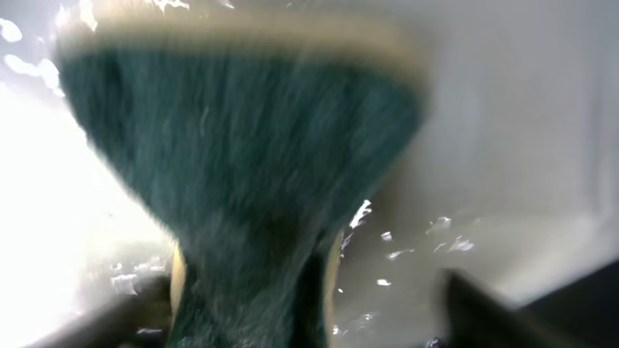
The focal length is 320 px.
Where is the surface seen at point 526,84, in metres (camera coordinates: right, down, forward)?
(0.054, -0.022, 0.077)

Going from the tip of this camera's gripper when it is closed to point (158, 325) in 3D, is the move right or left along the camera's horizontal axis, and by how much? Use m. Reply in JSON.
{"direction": "left", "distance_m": 0.037}

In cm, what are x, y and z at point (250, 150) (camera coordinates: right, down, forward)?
(-1.4, -0.6, 7.4)

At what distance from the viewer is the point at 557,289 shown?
115 mm

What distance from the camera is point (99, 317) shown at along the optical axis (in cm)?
6.6

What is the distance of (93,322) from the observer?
0.208 feet

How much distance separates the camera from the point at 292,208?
7.9 cm

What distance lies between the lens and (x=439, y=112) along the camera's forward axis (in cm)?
7.7

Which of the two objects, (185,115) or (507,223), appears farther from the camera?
(507,223)

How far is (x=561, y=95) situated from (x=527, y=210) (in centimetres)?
3.6

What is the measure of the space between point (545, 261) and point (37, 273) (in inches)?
6.37

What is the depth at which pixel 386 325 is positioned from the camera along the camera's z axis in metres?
0.118

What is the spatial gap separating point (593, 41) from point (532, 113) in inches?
0.77

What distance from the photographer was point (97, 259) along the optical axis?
86mm

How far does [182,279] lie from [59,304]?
0.138 feet

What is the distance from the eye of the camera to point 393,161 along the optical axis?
8.1 cm

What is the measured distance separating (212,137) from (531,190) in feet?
0.304

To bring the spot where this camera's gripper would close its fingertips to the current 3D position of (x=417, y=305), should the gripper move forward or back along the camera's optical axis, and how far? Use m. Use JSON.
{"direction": "forward", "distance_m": 0.019}

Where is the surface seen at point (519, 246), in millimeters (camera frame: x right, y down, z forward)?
(71, 24, 105)

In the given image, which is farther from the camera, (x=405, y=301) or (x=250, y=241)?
(x=405, y=301)

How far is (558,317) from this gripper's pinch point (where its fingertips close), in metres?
0.094

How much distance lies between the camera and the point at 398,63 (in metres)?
0.069

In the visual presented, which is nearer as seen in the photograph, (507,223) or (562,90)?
(562,90)

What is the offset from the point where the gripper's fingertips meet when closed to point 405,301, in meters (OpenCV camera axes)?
(0.036, 0.012, 0.017)

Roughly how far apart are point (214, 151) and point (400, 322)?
9.5 cm
